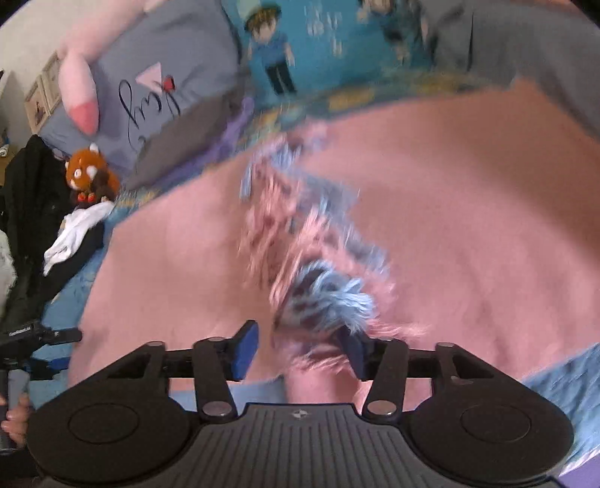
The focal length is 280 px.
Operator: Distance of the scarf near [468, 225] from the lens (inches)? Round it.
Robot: approximately 7 inches
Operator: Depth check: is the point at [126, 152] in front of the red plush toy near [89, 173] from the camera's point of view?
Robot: nope
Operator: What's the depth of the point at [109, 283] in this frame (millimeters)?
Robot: approximately 330 millimeters
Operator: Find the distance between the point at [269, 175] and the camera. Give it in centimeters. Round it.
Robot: approximately 24 centimeters
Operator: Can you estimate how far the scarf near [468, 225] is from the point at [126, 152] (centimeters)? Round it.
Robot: approximately 95 centimeters
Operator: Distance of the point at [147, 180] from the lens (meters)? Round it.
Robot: approximately 0.42 meters
